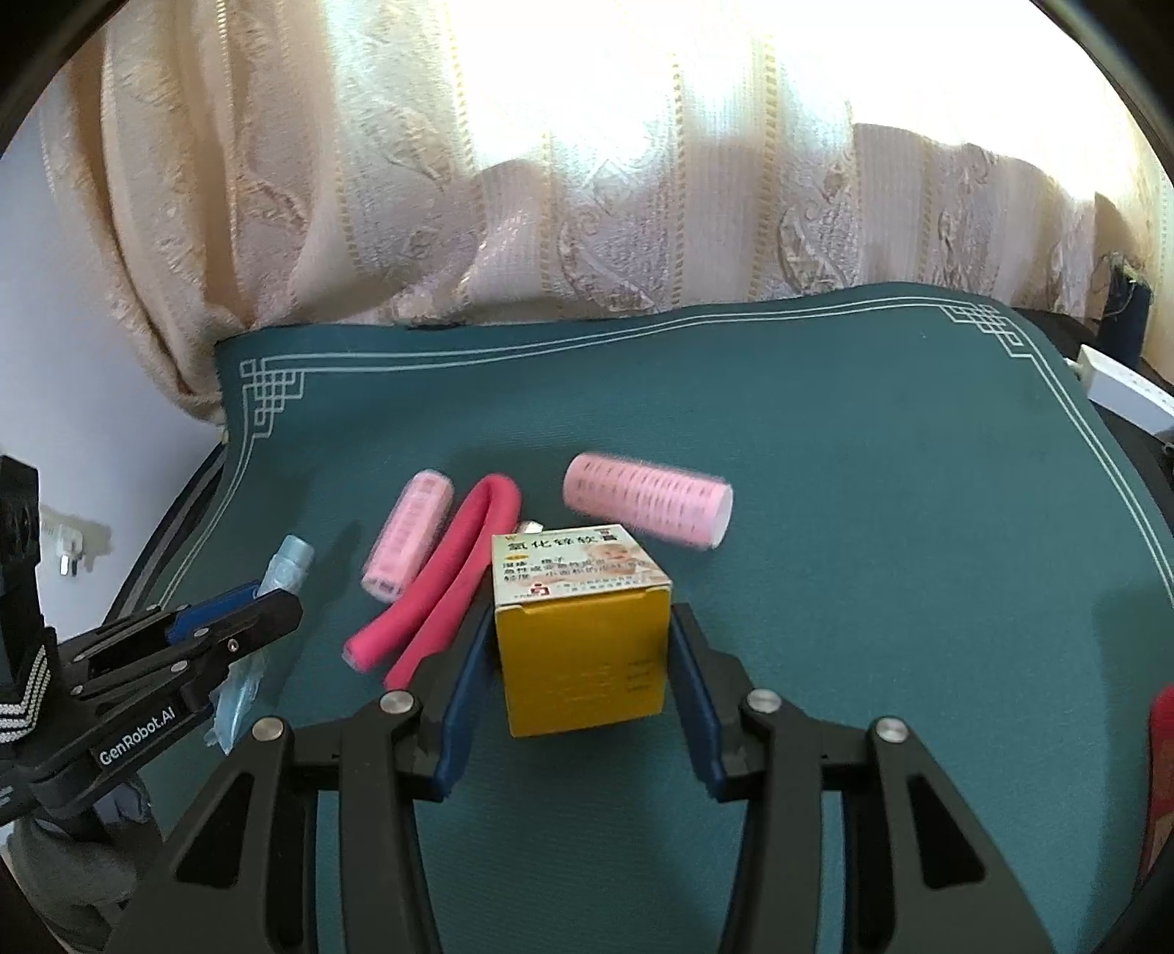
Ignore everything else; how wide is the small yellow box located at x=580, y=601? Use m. 0.041 m
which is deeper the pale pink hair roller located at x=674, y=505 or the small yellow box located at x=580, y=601 The pale pink hair roller
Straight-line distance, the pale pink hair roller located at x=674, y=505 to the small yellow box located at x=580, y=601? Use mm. 83 mm
